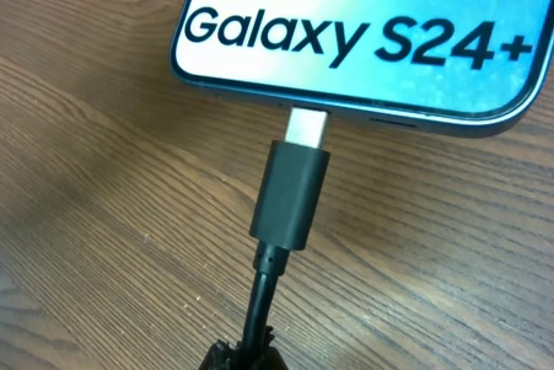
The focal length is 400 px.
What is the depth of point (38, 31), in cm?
43.1
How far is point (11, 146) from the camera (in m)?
0.38
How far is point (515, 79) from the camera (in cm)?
6.5
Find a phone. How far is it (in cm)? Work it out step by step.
Location: (428, 65)
Edges: (172, 68), (547, 68)
Span in pixels = 547 - 172 = 375 px
Physical span ≈ 7.3 cm
Distance = focal length × physical span / span in pixels = 400 × 7.3 / 375 = 7.8 cm
